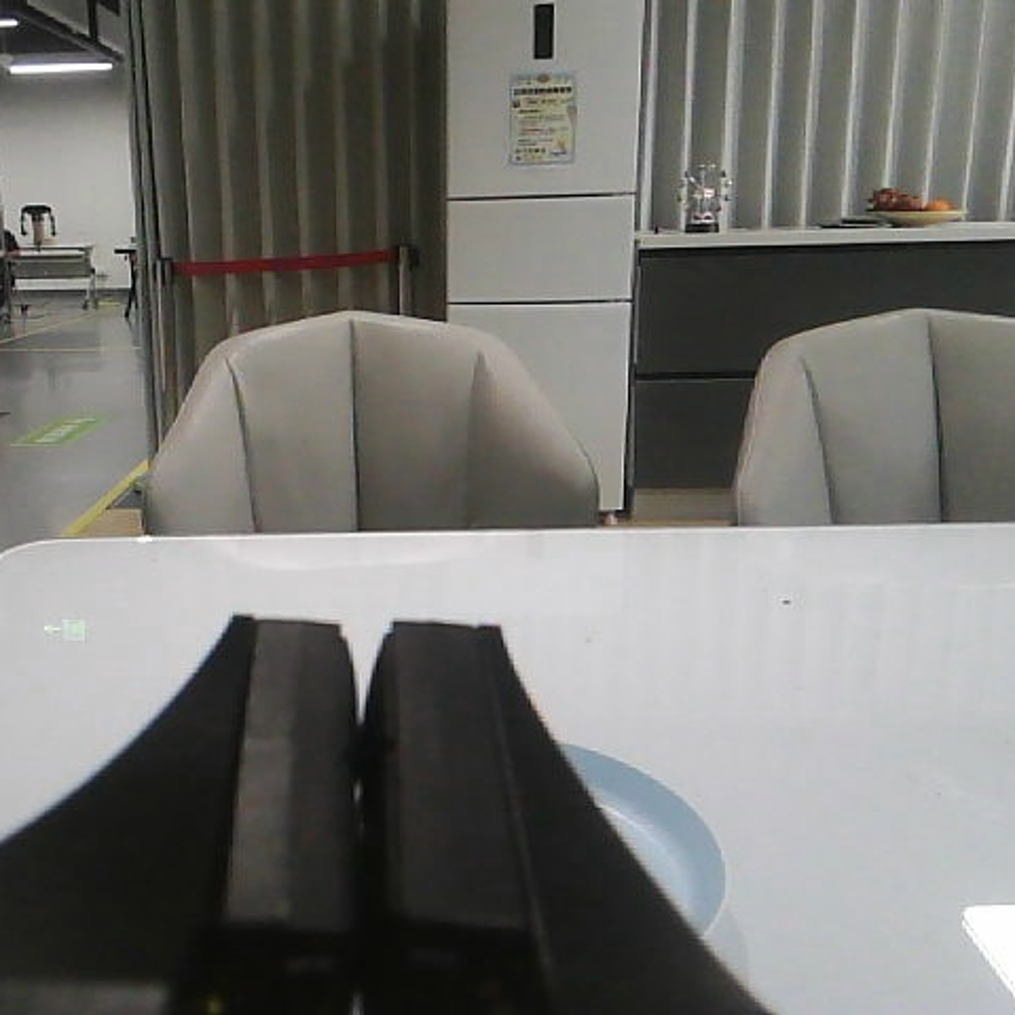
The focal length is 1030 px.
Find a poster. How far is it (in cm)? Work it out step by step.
Position in the image: (542, 121)
Edges: (510, 119), (576, 119)
Size in pixels = 576 - 510 = 66 px
Real size ≈ 18.4 cm
Depth = focal length × real size / size in pixels = 1030 × 18.4 / 66 = 287.2 cm
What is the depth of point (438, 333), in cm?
120.3
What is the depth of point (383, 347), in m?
1.20
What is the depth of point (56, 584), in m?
0.83
